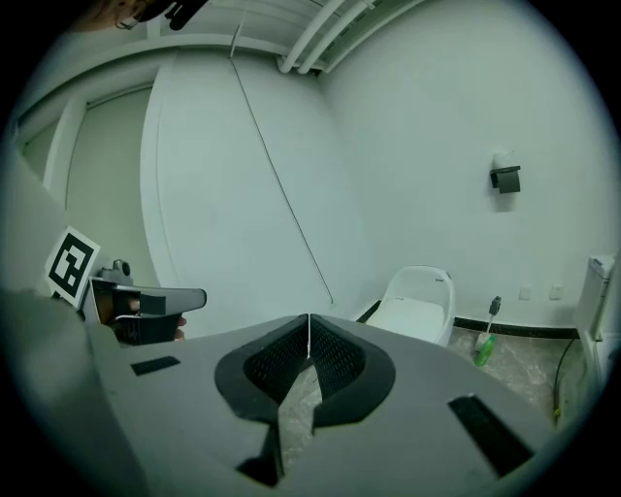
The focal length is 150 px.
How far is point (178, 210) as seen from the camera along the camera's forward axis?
1.896ft

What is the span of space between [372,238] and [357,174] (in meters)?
0.608

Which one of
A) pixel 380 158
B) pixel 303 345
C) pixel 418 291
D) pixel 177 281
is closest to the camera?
pixel 303 345

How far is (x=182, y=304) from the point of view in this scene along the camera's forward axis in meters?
0.127

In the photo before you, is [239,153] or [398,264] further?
[398,264]

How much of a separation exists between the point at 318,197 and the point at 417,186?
28.73 inches

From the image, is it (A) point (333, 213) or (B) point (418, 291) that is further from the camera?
(A) point (333, 213)

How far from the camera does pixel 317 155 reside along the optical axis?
42.23 inches

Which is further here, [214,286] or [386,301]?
[386,301]

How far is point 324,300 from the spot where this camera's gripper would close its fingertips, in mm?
1013

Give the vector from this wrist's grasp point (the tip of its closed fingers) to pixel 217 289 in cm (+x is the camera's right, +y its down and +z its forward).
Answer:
(-47.9, 18.0, 56.8)

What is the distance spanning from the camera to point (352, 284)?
4.007ft

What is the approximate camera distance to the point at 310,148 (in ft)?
3.398

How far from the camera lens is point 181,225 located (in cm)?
59.0

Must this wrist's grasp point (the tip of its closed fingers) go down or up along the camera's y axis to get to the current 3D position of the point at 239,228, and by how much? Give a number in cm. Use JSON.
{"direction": "up", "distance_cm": 14.4}

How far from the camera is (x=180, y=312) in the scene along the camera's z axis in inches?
4.99

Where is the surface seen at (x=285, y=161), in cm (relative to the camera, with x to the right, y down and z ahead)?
(-17.2, -57.1, 91.7)

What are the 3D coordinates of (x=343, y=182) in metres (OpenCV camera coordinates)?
(0.291, -0.558, 1.221)

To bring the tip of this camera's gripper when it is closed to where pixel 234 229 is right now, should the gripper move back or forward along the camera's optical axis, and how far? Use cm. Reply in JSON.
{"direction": "forward", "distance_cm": 63.2}

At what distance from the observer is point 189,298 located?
135 mm

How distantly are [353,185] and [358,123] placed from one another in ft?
1.865

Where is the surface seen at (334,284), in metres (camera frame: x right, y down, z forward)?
(0.180, 0.308, 1.105)

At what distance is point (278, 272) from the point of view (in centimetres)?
86.8

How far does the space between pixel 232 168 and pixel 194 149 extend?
25.5 centimetres

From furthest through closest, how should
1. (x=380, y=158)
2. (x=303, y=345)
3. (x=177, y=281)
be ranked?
(x=380, y=158) > (x=177, y=281) > (x=303, y=345)

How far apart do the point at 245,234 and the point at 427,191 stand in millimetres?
1208

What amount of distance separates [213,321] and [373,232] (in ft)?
4.488
